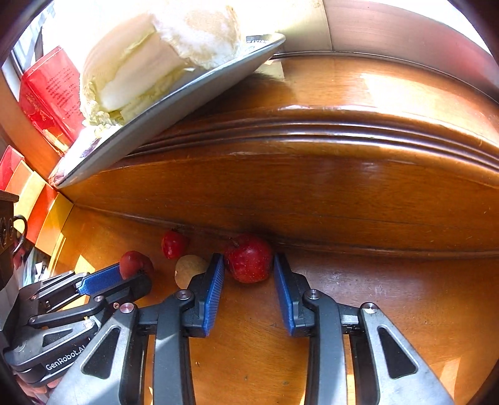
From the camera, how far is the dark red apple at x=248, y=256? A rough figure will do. 4 in.
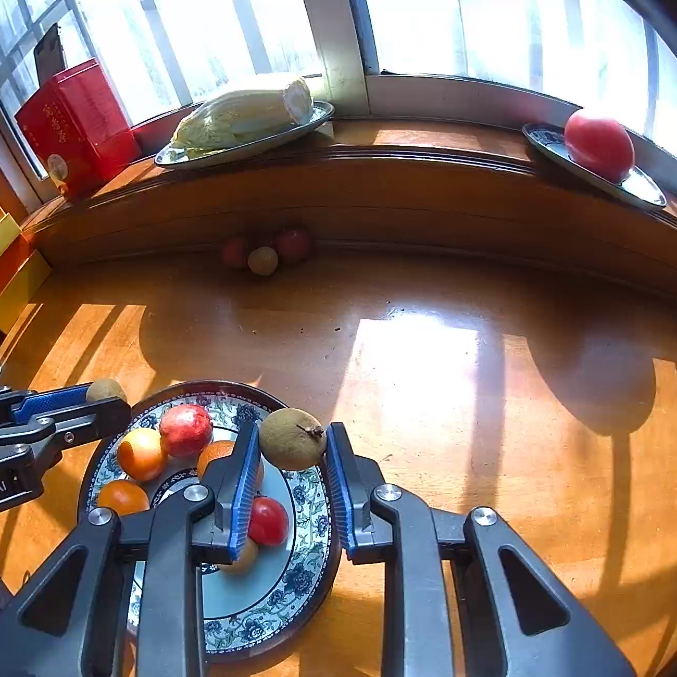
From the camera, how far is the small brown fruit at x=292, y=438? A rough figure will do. 4 in.
